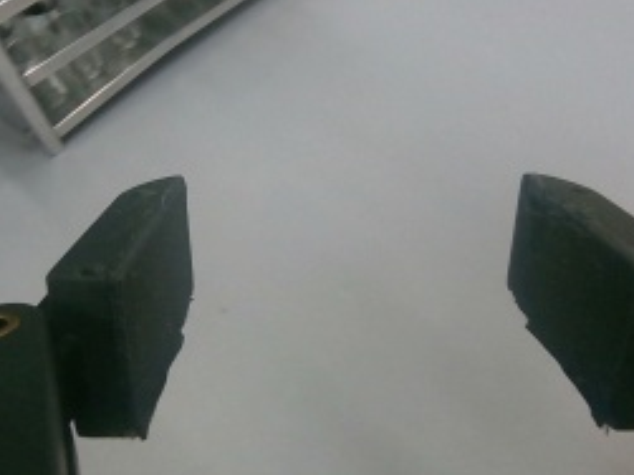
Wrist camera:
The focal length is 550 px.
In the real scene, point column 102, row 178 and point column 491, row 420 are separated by 18.6cm, point to point.
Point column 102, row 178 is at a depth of 24.4cm.
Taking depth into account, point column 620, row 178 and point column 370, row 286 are 11.5cm apart.
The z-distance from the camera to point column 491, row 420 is 17.5cm.
